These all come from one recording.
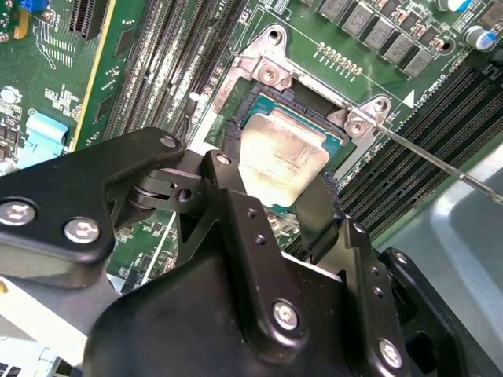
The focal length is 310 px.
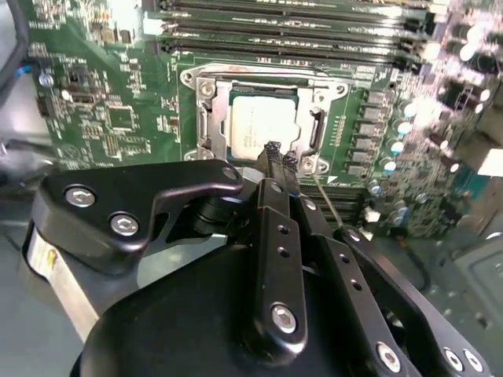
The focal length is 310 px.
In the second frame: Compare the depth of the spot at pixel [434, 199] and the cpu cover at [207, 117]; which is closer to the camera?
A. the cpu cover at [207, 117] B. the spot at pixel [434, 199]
A. the cpu cover at [207, 117]
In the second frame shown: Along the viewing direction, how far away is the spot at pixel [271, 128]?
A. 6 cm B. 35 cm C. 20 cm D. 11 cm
C. 20 cm
